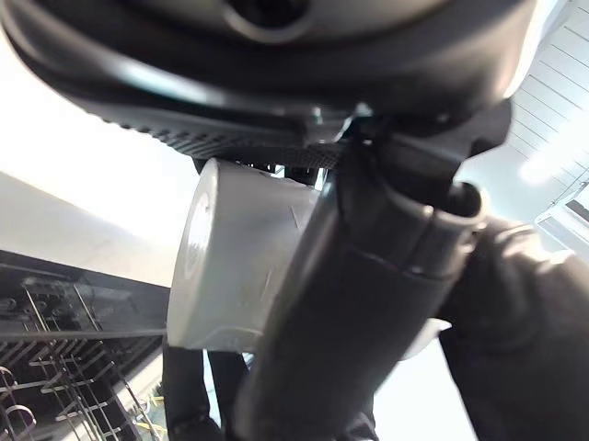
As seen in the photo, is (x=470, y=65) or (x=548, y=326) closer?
(x=470, y=65)

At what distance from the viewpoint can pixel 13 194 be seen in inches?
6.01

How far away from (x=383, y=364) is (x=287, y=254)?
38mm

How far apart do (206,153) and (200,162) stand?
19mm

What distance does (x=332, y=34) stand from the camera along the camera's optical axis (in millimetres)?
45

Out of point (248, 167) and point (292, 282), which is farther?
point (248, 167)

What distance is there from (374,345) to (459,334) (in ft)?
0.112

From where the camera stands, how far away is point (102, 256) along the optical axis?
193 mm

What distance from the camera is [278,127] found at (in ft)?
0.180

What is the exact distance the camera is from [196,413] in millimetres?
124

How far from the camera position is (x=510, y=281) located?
7.5cm

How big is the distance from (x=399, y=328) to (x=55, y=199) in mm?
231

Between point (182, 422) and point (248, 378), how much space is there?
0.231ft

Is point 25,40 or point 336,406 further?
point 336,406

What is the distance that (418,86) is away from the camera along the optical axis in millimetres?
48

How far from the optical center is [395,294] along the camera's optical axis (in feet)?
0.193

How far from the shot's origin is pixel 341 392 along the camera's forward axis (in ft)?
0.232

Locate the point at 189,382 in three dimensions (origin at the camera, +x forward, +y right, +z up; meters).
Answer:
(0.126, -0.053, -0.068)

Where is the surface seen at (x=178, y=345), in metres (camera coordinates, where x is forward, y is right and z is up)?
(0.088, -0.040, -0.036)

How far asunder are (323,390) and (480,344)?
0.150ft

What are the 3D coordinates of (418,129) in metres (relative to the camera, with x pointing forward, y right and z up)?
(0.053, 0.021, 0.020)
